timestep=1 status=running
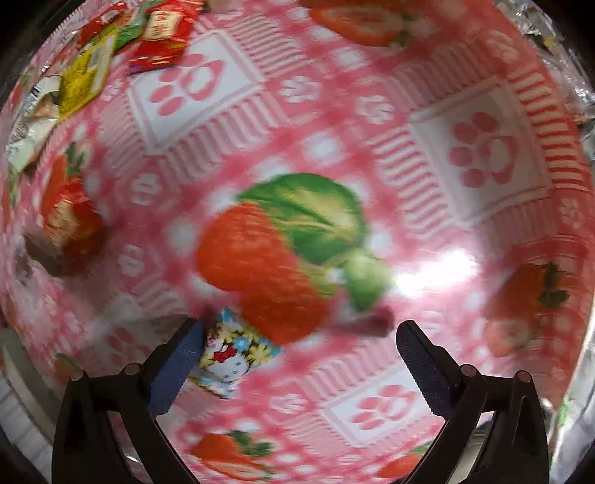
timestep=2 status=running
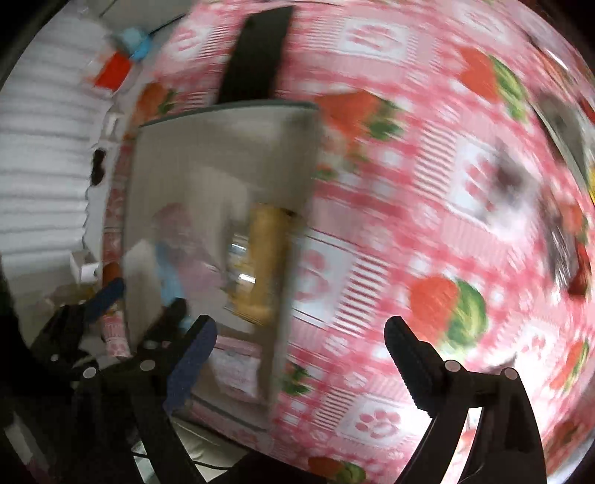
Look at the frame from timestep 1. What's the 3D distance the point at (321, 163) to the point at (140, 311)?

Just about 150 millimetres.

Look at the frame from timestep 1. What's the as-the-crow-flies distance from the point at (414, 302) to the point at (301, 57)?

About 164 millimetres apart.

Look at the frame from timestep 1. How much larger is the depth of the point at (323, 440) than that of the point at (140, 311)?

22 millimetres, approximately.

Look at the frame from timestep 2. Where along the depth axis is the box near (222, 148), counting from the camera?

It's roughly 187 millimetres from the lens.

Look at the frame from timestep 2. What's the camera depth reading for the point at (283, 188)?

I'd estimate 178 millimetres.

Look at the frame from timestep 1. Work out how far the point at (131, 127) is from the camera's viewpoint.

Around 105 millimetres.

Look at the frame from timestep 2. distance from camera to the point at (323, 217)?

Estimated at 175 millimetres.

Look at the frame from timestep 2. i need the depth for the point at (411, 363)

The depth is 73 millimetres.

